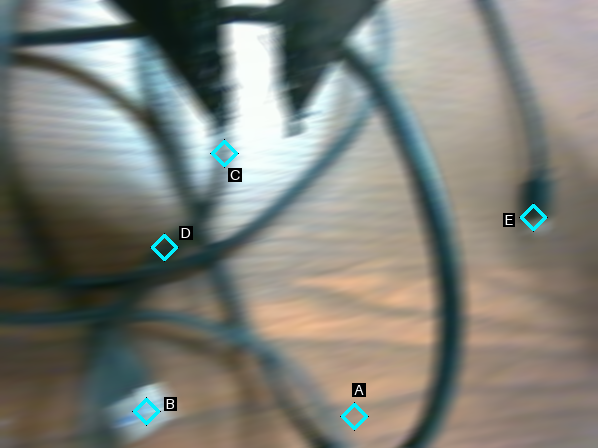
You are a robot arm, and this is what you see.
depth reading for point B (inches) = 5.2
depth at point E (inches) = 8.4
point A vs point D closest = point D
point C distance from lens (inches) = 5.9
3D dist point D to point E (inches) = 7.1
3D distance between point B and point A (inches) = 3.2
